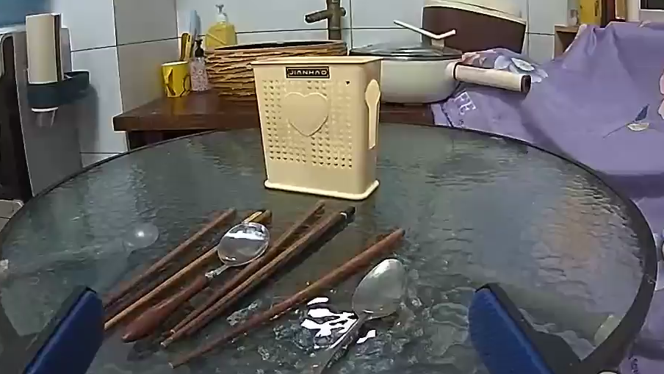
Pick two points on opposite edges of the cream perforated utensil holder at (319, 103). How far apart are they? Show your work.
Real size ≈ 13.7 cm
Edges: (261, 127), (377, 127)
Size in the image = 377 - 261 = 116 px
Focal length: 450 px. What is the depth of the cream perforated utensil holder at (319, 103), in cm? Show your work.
Depth = focal length * real size / size in the image = 450 * 13.7 / 116 = 53.1 cm
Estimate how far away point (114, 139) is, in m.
1.216
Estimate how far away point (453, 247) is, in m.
0.384
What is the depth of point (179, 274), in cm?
35.7
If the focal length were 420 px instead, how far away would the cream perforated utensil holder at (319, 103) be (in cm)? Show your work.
Depth = focal length * real size / size in the image = 420 * 13.7 / 116 = 49.6 cm
